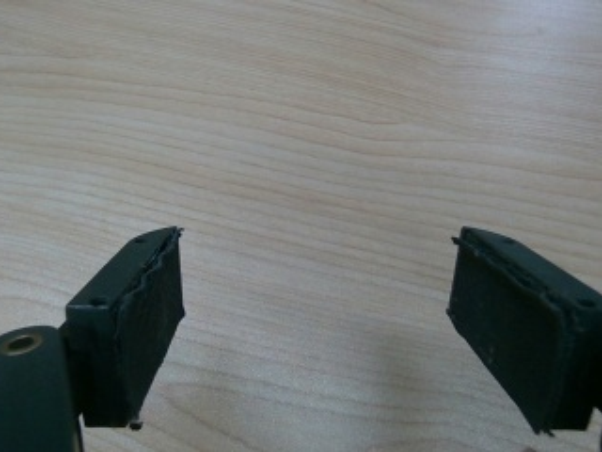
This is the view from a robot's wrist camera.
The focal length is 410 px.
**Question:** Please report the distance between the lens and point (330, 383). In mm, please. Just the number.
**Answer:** 123

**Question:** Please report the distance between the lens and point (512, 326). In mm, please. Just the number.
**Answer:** 77

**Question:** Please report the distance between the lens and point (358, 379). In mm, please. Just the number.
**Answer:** 124

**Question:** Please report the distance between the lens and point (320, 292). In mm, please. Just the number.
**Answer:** 139

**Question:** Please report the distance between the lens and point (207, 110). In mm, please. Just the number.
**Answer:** 184

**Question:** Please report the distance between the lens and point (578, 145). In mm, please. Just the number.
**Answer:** 181

